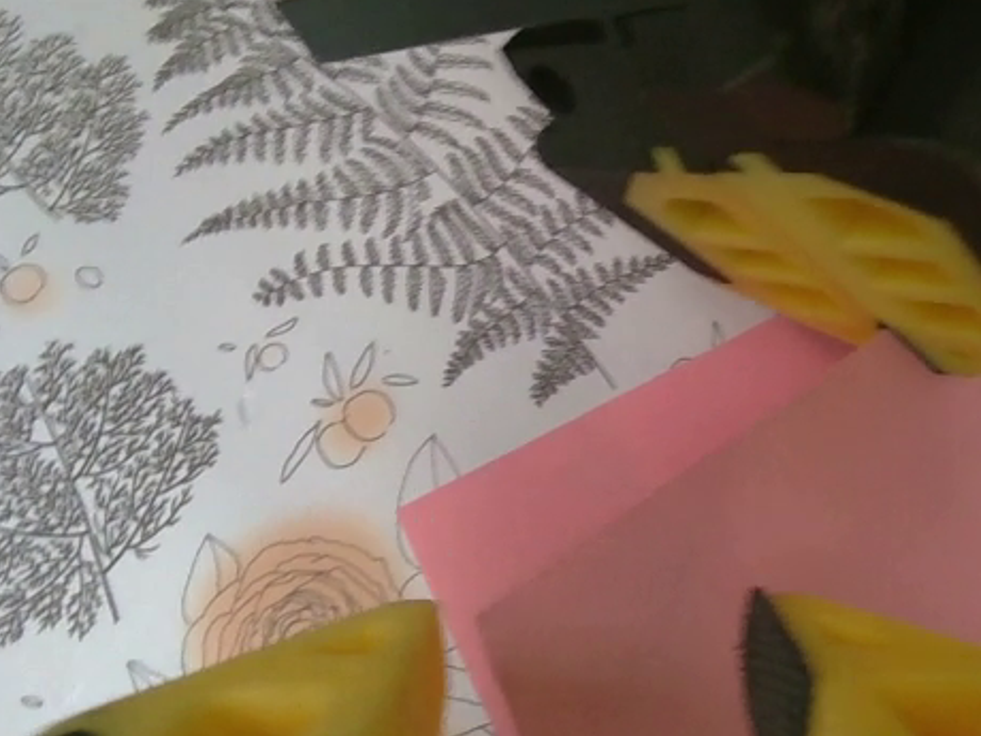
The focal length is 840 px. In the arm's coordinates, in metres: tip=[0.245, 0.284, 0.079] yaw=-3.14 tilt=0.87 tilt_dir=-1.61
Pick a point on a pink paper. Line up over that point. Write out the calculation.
Pink paper: pixel (495, 525)
Spot straight below the gripper: (580, 659)
Error right in the image: about -0.017 m
Error up in the image: about 0.024 m
Image right, in the arm's axes = (cos(yaw), sin(yaw)) = (cos(-3.14), sin(-3.14)) = (-1.000, -0.002)
Image up, in the arm's axes = (-sin(yaw), cos(yaw)) = (0.002, -1.000)
Move = error right * image right + error up * image up = -0.017 * (-1.000, -0.002) + 0.024 * (0.002, -1.000) = (0.017, -0.024) m
Goal = tip + move = (0.245, 0.284) + (0.017, -0.024) = (0.262, 0.260) m
Distance to move = sqrt(0.017^2 + (-0.024)^2) = 0.029 m
Already lined up (within 0.02 m)? 0.029 >= 0.02, so no
